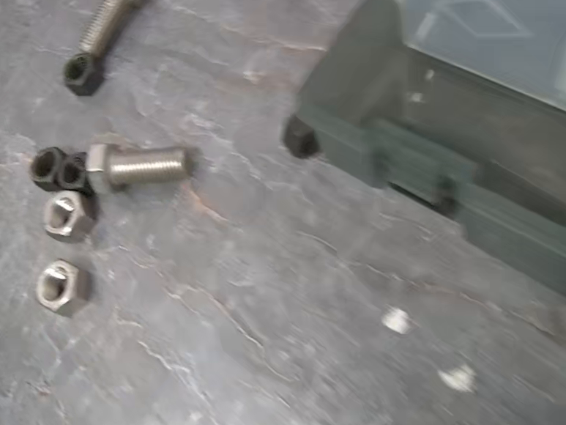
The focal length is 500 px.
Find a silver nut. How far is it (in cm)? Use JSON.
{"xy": [70, 215], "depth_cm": 27.7}
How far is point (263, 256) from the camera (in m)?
0.23
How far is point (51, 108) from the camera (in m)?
0.31
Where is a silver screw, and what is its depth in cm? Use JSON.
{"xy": [119, 169], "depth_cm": 25.2}
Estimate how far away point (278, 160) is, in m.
0.24
